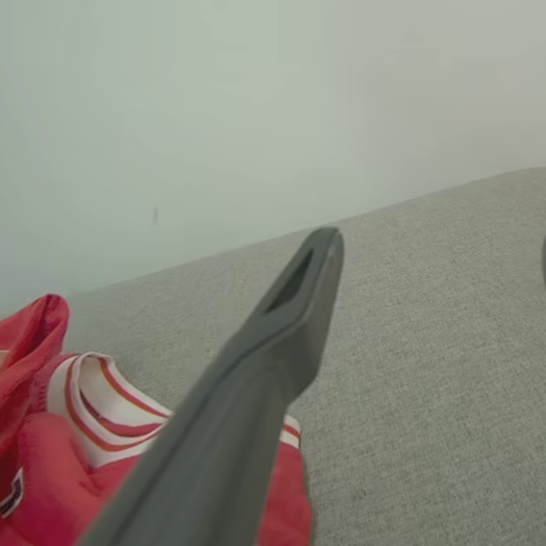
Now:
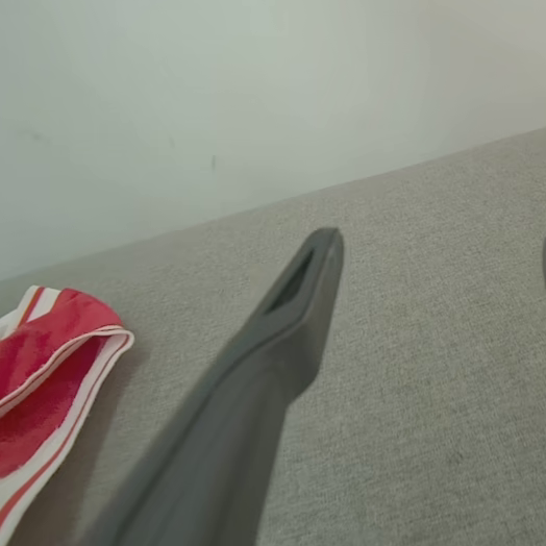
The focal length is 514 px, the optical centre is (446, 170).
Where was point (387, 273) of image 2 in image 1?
hidden
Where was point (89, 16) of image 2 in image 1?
[34, 74]
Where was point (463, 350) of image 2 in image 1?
[374, 396]
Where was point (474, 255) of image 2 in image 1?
[394, 306]
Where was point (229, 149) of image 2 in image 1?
[171, 202]
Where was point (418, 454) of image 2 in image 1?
[325, 493]
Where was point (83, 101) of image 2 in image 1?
[24, 156]
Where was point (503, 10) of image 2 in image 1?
[439, 71]
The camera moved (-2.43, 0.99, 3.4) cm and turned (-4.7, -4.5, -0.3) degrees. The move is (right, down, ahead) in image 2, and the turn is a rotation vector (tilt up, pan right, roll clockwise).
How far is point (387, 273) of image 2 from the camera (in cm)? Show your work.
In image 1: hidden, so can't triangulate
Depth by eye ≈ 30.6 cm
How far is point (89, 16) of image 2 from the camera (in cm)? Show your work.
In image 1: (34, 74)
Lens distortion: too large to triangulate
Depth by eye ≈ 49.9 cm
